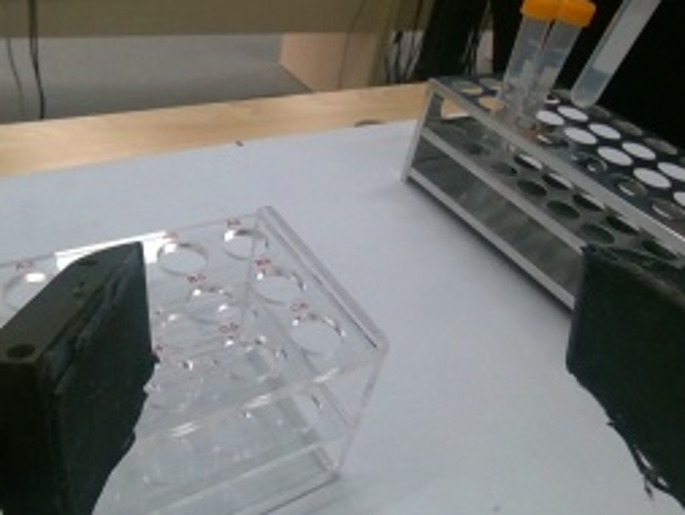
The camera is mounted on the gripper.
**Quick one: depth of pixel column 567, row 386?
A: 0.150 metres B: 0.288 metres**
B

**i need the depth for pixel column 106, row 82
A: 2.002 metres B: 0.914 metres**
A

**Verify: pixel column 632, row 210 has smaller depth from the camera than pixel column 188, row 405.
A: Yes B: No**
B

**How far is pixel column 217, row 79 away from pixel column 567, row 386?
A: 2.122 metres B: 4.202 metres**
A

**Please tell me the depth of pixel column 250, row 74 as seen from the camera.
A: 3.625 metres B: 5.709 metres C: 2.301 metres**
C

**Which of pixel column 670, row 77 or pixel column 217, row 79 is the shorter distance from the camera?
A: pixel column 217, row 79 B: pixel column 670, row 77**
B

